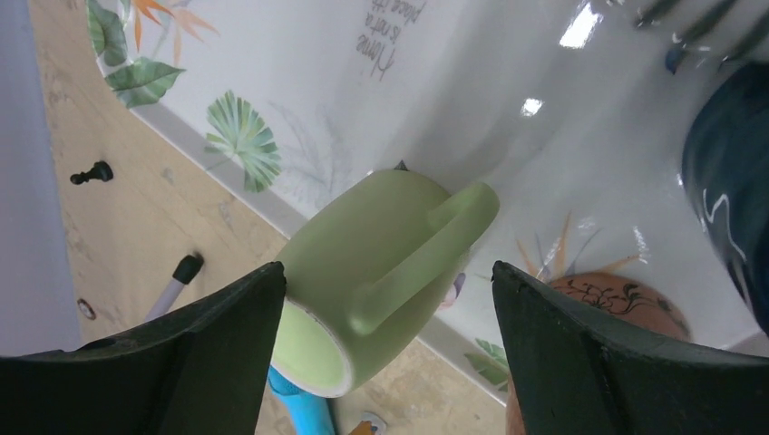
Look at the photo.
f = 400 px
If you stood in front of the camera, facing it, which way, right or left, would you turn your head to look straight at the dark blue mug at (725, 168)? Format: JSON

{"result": "left"}

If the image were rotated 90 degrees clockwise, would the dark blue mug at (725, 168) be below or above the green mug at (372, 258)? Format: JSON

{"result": "below"}

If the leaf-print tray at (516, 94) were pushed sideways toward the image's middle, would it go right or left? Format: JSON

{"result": "left"}

